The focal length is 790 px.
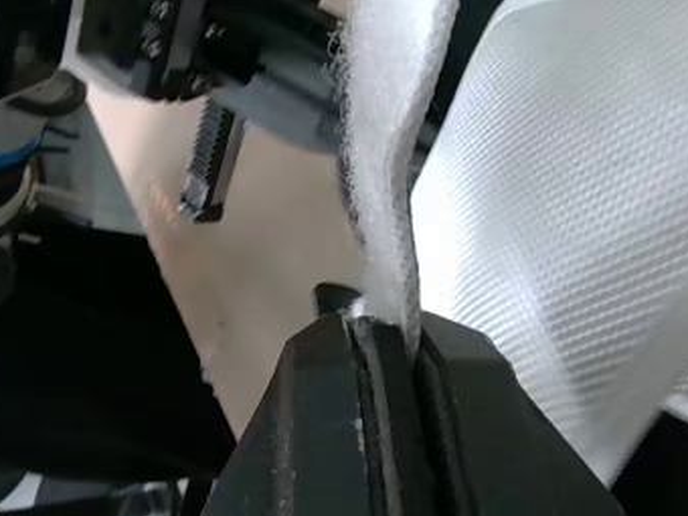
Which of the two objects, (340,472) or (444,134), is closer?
(340,472)

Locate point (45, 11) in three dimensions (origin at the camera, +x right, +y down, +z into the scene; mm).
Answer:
(-71, -59, 184)

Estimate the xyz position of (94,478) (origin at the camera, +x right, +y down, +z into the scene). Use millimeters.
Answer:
(-271, 238, 834)

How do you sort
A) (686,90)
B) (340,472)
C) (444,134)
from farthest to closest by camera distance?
(444,134), (686,90), (340,472)

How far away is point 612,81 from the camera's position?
13.0 cm

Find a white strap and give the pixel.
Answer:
[395, 75]

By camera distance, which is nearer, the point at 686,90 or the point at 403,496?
the point at 403,496

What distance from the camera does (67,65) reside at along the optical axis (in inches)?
8.18

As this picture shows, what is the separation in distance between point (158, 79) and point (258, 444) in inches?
5.90

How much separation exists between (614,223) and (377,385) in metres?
0.064

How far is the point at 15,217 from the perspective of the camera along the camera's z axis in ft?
1.100

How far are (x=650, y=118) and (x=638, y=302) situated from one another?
0.093 ft

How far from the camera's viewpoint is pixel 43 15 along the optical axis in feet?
0.602

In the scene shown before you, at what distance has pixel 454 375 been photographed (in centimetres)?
7.2

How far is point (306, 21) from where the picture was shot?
18.6cm

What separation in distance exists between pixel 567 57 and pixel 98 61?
119 mm

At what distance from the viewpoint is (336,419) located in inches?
2.60

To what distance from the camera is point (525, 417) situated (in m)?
0.069
